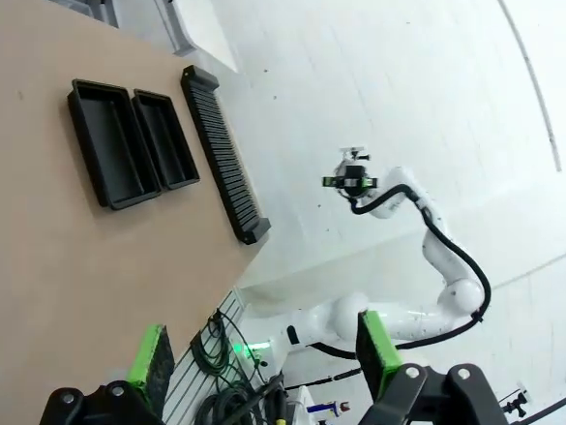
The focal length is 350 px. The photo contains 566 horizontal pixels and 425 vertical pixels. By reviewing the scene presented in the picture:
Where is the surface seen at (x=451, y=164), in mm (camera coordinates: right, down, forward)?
(996, -287, 1898)

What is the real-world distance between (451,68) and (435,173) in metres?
0.645

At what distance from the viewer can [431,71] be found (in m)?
1.816

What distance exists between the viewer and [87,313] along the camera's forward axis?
1.105 feet

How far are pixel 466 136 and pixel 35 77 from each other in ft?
6.818

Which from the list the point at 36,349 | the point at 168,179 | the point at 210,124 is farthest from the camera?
the point at 210,124

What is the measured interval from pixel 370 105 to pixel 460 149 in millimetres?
599

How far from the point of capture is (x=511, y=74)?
5.596 ft

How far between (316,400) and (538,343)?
169.6 centimetres

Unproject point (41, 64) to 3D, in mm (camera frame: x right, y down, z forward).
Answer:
(-319, -198, 355)

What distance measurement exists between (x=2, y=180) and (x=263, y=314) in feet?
6.602

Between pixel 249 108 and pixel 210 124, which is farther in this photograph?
pixel 249 108

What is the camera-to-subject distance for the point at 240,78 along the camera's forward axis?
6.609ft

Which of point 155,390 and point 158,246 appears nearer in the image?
point 155,390

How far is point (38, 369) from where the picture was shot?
0.245 metres

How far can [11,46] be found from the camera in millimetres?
303

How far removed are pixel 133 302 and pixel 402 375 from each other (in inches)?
16.21

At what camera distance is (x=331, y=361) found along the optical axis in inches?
82.45

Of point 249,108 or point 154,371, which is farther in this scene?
point 249,108

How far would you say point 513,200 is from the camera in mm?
1817

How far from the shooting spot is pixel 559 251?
5.742 ft

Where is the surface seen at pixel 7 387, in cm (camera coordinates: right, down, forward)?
(-23.5, 15.0, 20.4)

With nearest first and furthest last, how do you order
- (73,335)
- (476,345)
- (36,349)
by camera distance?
1. (36,349)
2. (73,335)
3. (476,345)
